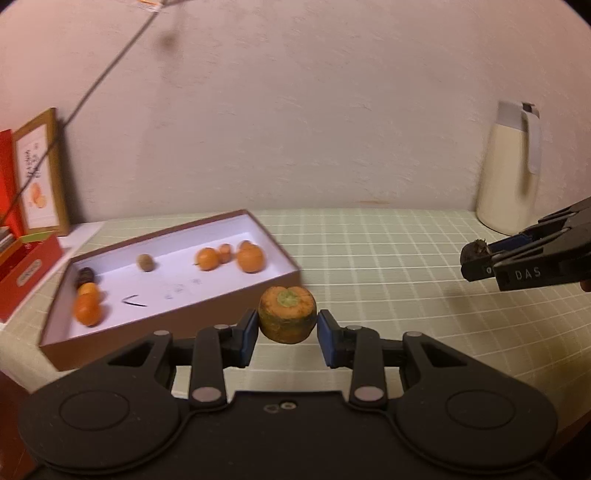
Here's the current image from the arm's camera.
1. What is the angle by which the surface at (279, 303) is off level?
About 13 degrees
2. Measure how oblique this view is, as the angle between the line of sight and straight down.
About 61 degrees
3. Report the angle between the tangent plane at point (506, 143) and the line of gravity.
About 6 degrees
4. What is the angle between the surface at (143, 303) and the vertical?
About 89 degrees
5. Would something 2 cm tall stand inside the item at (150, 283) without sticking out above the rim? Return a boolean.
True
